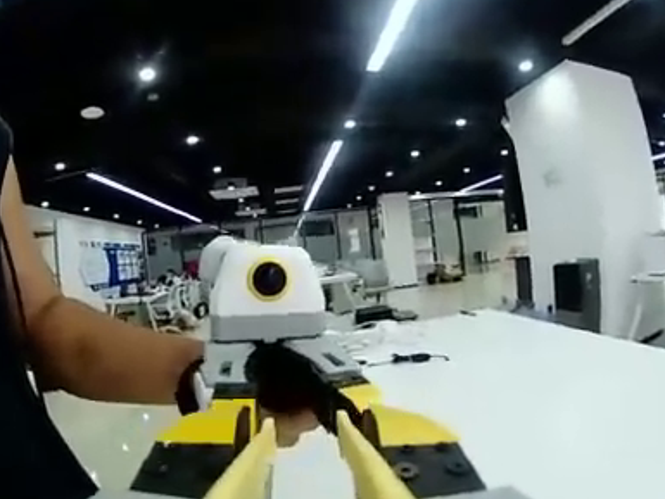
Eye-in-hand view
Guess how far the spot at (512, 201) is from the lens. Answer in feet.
about 11.6 ft
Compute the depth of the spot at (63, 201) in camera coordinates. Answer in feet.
about 15.6 ft
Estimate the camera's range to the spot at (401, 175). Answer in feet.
about 17.9 ft
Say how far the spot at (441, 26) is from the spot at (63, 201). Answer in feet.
about 19.2 ft
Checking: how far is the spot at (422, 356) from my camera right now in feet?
about 4.1 ft
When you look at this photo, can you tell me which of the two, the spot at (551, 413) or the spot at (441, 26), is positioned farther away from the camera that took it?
the spot at (441, 26)
